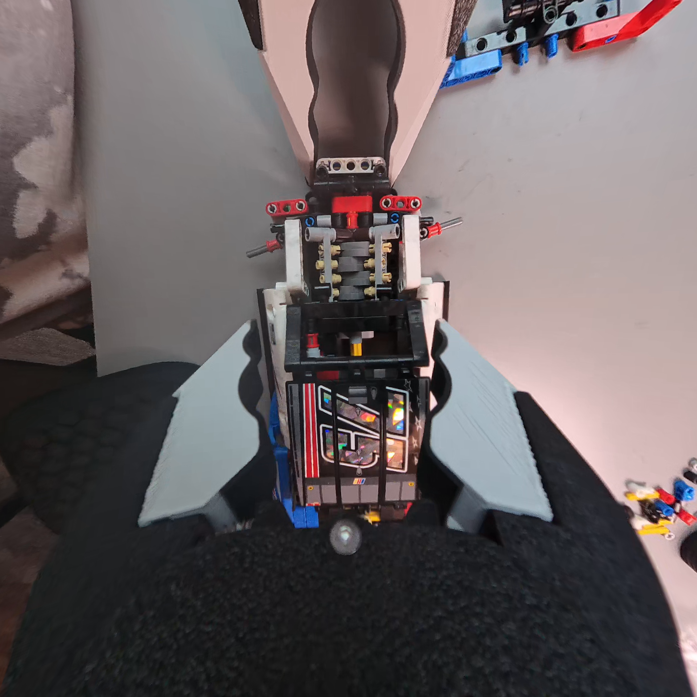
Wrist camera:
Could you estimate how far the car located at x=354, y=264 is from the camera?
A: 0.065 m B: 0.164 m C: 0.104 m
B: 0.164 m
Could you estimate how far the white beam located at x=350, y=165 is from the camera?
A: 0.167 m B: 0.328 m
A: 0.167 m
Could you estimate how far the stickered black roof panel located at x=358, y=429 is from the camera?
A: 0.150 m B: 0.700 m C: 0.069 m D: 0.324 m
A: 0.150 m
Could you estimate how far the spot at x=492, y=170 is from the camera?
A: 0.340 m B: 1.170 m C: 0.183 m D: 0.631 m
C: 0.183 m
Could you estimate how far the spot at x=519, y=192 is from the camera?
A: 0.018 m B: 0.186 m C: 0.086 m D: 0.040 m
B: 0.186 m
Could you estimate how far the spot at x=18, y=523 is from the camera?
A: 0.669 m B: 1.096 m
B: 1.096 m
